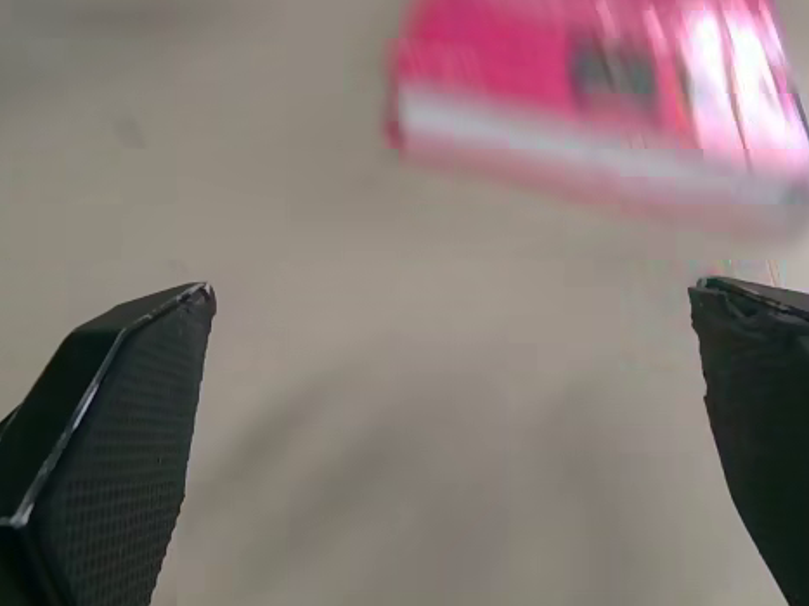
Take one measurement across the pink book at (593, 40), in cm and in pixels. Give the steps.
Physical span ≈ 13.0 cm
Opposite edges: (414, 9), (789, 74)
Span in the image = √((789 − 414)² + (74 − 9)²) = 381 px
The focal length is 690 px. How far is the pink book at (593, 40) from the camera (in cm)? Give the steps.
Depth = focal length × physical span / span in the image = 690 × 13.0 / 381 = 23.5 cm
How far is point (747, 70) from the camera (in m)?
0.229
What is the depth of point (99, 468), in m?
0.066
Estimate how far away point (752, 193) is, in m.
0.205
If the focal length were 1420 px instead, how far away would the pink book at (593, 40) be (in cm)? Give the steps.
Depth = focal length × physical span / span in the image = 1420 × 13.0 / 381 = 48.5 cm
